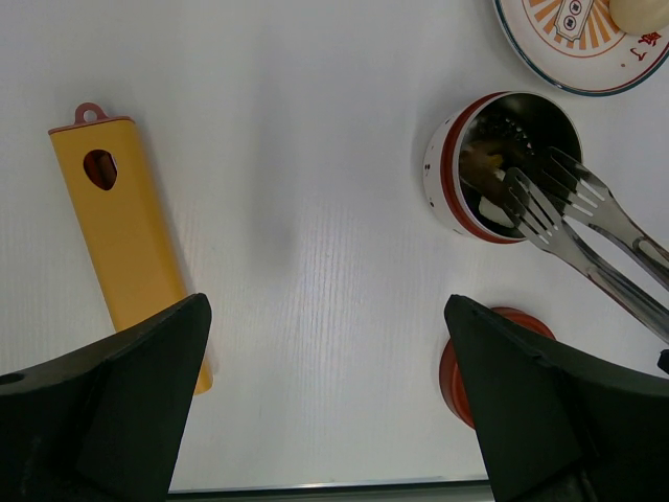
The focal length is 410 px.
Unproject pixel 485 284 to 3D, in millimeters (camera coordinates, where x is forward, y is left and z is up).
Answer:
(364, -134, -27)

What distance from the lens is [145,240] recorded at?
0.906 ft

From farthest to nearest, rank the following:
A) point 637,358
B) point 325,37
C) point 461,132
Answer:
1. point 637,358
2. point 325,37
3. point 461,132

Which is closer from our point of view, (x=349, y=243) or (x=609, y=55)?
(x=349, y=243)

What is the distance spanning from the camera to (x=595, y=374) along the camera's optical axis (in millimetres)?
78

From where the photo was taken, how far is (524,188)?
0.940 feet

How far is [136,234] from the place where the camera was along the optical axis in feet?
0.900

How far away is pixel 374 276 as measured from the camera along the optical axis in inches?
13.40

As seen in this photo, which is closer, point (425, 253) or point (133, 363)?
point (133, 363)

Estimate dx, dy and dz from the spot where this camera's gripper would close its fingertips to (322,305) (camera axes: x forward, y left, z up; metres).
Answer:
(0.184, 0.009, -0.022)

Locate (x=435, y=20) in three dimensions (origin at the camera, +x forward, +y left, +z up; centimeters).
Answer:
(33.0, -8.1, 19.2)

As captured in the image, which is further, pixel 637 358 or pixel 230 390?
pixel 637 358

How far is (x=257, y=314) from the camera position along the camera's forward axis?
1.058 feet

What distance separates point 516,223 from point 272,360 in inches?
8.42

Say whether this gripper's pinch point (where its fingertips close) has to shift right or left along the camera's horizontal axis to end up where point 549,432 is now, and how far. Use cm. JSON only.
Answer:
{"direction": "right", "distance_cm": 4.5}

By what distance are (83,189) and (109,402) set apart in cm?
23.0

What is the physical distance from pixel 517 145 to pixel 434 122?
70 millimetres

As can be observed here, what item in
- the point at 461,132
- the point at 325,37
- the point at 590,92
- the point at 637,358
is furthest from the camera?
the point at 637,358

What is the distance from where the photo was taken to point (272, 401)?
332 millimetres

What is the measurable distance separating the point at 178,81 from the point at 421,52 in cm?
19.2

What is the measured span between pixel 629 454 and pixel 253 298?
28.2cm

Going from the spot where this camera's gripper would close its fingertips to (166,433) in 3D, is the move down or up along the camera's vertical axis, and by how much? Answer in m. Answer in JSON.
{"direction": "down", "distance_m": 0.030}

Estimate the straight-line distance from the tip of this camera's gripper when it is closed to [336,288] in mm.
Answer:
185

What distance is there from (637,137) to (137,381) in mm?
464

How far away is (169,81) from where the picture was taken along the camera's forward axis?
0.958ft

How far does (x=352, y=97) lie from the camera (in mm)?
322

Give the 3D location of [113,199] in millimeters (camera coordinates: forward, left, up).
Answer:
(269, 148, 37)
